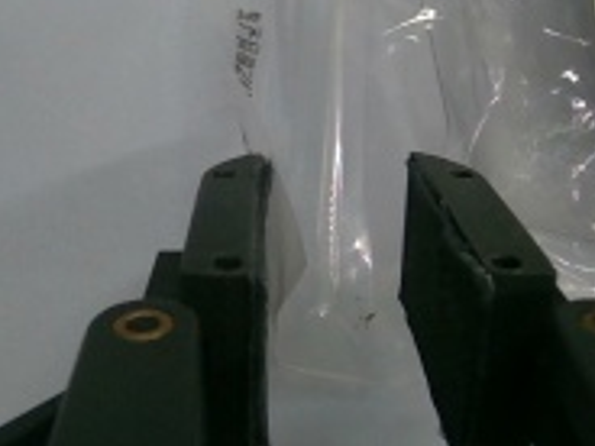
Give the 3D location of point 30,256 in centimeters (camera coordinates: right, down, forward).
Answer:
(-4.2, 0.5, 10.9)

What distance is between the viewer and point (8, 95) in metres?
0.12

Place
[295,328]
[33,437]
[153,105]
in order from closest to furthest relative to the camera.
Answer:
[33,437] < [295,328] < [153,105]

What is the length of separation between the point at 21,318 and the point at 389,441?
6.1 cm

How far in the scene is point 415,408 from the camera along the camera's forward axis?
0.10 metres

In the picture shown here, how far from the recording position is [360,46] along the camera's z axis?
132mm

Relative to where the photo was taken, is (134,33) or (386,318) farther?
(134,33)

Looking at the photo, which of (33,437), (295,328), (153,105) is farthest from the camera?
(153,105)

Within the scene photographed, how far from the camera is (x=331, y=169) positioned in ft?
0.37

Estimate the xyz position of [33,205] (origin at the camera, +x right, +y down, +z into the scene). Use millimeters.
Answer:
(-43, -3, 113)

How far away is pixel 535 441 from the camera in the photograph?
0.248 feet

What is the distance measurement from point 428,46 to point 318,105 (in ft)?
0.10

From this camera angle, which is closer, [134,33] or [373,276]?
[373,276]

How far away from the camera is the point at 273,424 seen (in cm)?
11.1

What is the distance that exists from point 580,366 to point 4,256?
84mm

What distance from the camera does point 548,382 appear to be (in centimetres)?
7.2

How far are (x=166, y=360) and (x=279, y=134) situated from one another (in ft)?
0.20

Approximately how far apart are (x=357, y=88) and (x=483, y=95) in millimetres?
25

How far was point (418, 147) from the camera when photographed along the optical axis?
12.4 centimetres

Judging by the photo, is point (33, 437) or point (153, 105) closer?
point (33, 437)

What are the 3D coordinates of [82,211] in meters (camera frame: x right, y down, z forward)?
(-0.036, -0.002, 0.115)

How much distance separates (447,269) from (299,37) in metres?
0.07

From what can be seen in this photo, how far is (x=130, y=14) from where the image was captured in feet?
0.44
